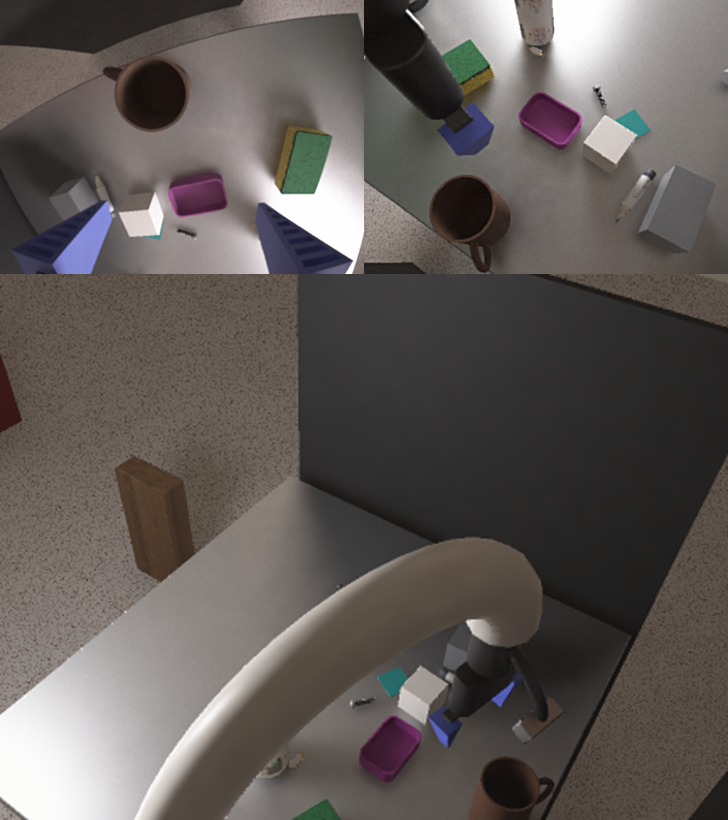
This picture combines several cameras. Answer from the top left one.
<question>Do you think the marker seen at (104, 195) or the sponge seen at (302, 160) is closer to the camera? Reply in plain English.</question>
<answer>Looking at the marker seen at (104, 195) and the sponge seen at (302, 160), the camera sits closer to the sponge.</answer>
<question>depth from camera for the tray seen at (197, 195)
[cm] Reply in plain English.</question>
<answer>From the lens, the tray seen at (197, 195) is about 36.7 cm away.</answer>
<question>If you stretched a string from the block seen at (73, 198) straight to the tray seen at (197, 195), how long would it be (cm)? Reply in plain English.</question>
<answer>The distance of the block seen at (73, 198) from the tray seen at (197, 195) is about 22.0 cm.</answer>
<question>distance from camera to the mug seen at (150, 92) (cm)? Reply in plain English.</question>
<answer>The mug seen at (150, 92) has a depth from the camera of 32.0 cm.</answer>
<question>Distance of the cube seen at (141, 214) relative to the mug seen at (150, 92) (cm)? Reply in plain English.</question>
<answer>The distance separating the mug seen at (150, 92) and the cube seen at (141, 214) is roughly 19.4 cm.</answer>
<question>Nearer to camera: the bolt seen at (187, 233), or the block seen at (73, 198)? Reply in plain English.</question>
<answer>From the camera's viewpoint, the closer of the bolt seen at (187, 233) and the block seen at (73, 198) is the block.</answer>
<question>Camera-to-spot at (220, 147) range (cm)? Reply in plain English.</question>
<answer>As far as I can tell, the spot at (220, 147) is 34.2 cm from the camera.</answer>
